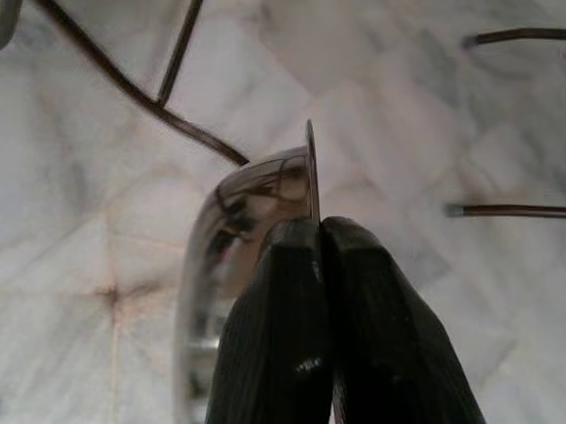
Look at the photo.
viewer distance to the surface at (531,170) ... 0.870 m
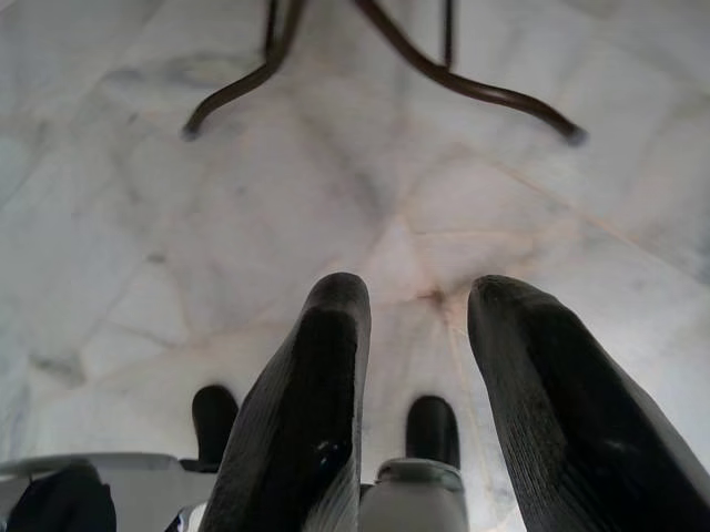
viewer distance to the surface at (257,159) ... 0.815 m
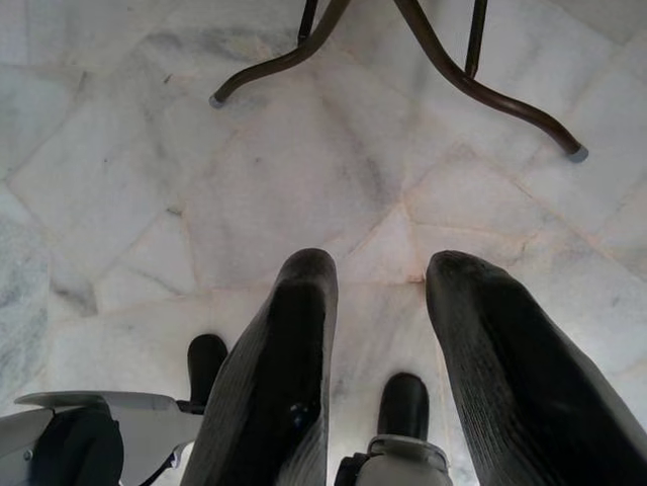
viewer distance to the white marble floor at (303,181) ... 0.733 m
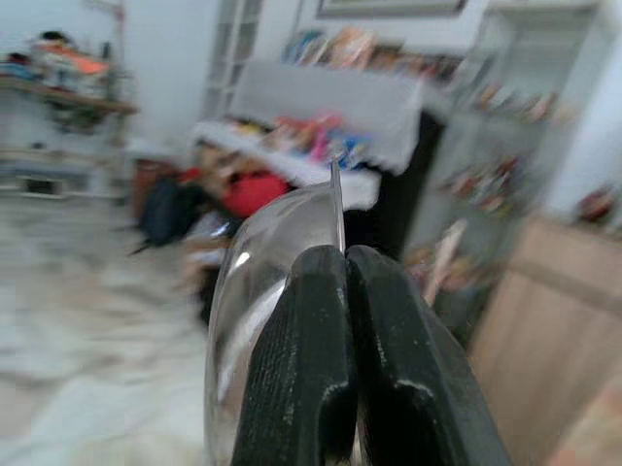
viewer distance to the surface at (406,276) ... 0.076 m
